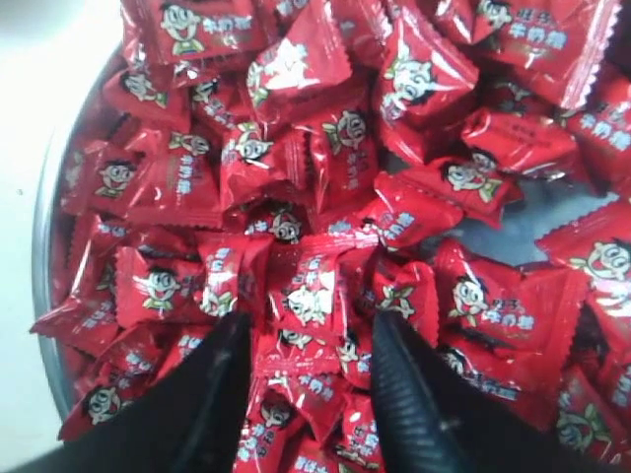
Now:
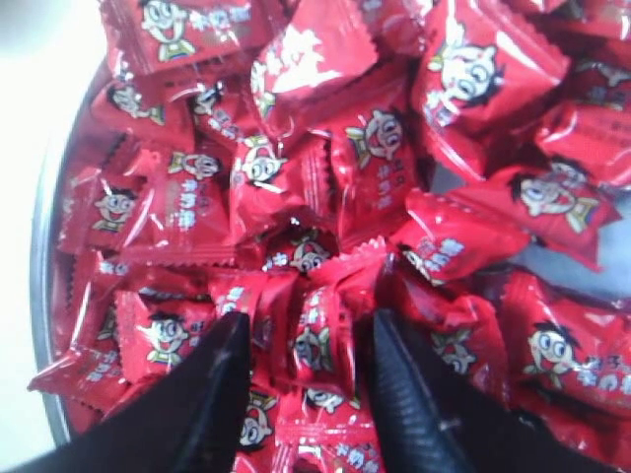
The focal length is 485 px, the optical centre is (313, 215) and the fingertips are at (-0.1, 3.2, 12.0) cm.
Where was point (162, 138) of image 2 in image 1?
[162, 119]
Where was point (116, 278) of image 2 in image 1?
[114, 238]
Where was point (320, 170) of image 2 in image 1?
[300, 153]
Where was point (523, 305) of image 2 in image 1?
[449, 264]
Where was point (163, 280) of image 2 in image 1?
[159, 239]
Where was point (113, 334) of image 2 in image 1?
[110, 286]
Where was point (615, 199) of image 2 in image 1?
[514, 180]
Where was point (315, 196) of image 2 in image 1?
[295, 173]
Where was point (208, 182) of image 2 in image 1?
[202, 158]
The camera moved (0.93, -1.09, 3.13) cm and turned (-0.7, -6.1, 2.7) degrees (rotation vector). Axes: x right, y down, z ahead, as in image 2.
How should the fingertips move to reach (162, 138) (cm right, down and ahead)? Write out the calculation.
In image 1: (162, 119)
Lens distortion: small
Without the rotation = (162, 119) rotated by (0.7, 6.1, -2.7) degrees = (212, 121)
Parallax in x = 212 - 162 = 50 px
Pixels from centre = 212 - 313 = -101 px
Depth = (focal length * move right - pixels from centre * move ahead) / parallax = (485 * 0.93 - (-101) * 3.13) / 50 = (451.05 - (-316.13)) / 50 = 767.18 / 50 = 15.3 cm
Right of the camera = (x - centre x) * depth / focal length = (162 - 313) * 15.3 / 485 = -4.8 cm
Down from the camera = (y - centre y) * depth / focal length = (138 - 215) * 15.3 / 485 = -2.4 cm
Offset = (right, down, depth) - fingertips = (-4.8, -2.4, 15.3) - (-0.1, 3.2, 12.0) = (-4.7, -5.6, 3.3) cm
Would the fingertips close on that exact spot? no
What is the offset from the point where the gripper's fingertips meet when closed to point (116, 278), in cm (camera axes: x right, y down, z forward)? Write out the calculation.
In image 1: (114, 238)
Lens distortion: small
Without the rotation = (114, 238) rotated by (0.7, 6.1, -2.7) degrees = (173, 239)
Parallax in x = 173 - 116 = 57 px
Pixels from centre = 173 - 313 = -140 px
Depth = (focal length * move right - pixels from centre * move ahead) / parallax = (485 * 0.93 - (-140) * 3.13) / 57 = (451.05 - (-438.2)) / 57 = 889.25 / 57 = 15.6 cm
Right of the camera = (x - centre x) * depth / focal length = (116 - 313) * 15.6 / 485 = -6.3 cm
Down from the camera = (y - centre y) * depth / focal length = (278 - 215) * 15.6 / 485 = 2.0 cm
Offset = (right, down, depth) - fingertips = (-6.3, 2.0, 15.6) - (-0.1, 3.2, 12.0) = (-6.2, -1.2, 3.6) cm
Would the fingertips close on that exact spot? no
